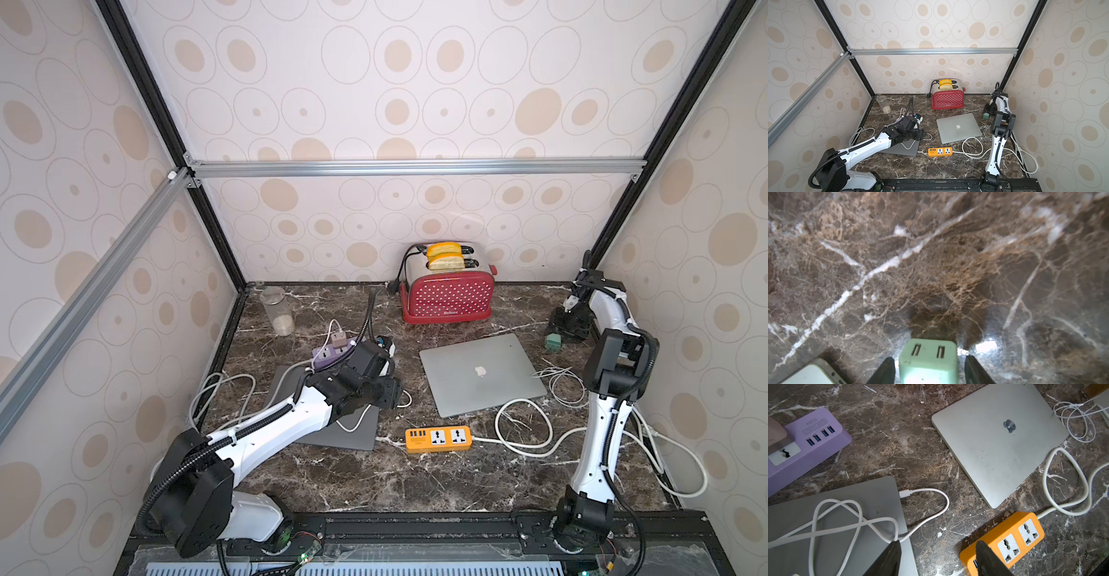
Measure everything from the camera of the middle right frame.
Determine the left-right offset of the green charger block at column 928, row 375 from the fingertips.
left 0.001m
